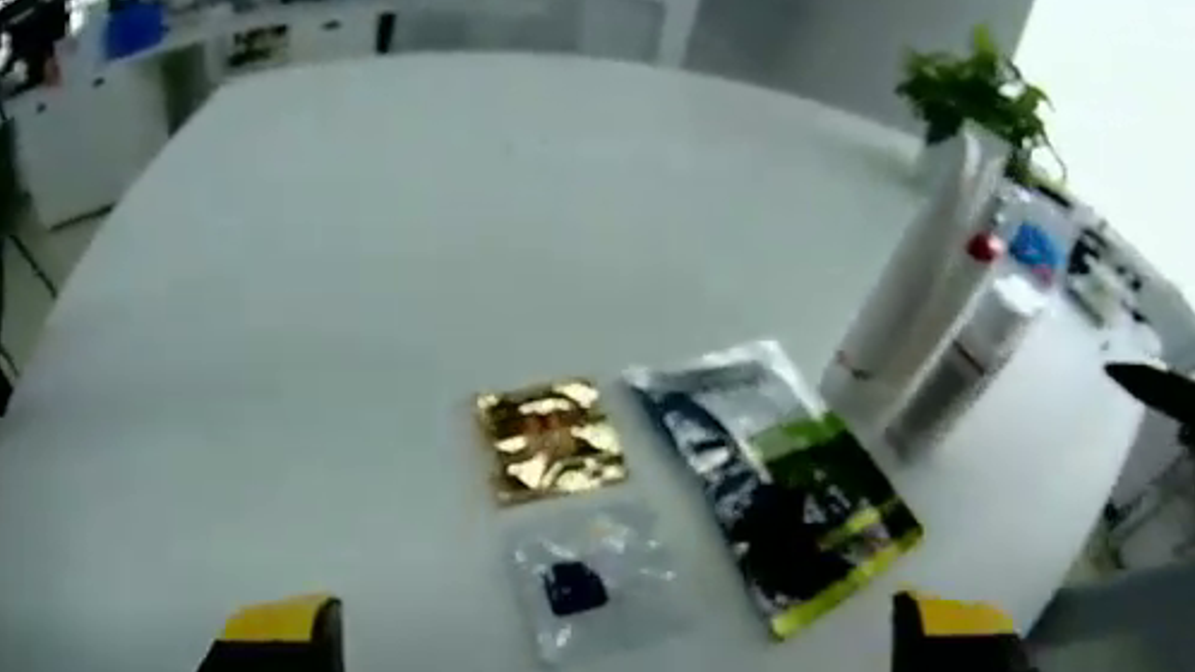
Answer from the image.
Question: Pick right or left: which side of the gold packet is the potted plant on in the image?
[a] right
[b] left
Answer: [a]

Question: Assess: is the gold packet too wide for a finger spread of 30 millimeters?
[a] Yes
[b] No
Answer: [a]

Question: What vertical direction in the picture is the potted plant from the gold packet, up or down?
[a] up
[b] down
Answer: [a]

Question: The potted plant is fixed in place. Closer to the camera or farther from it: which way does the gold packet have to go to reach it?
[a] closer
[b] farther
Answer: [b]

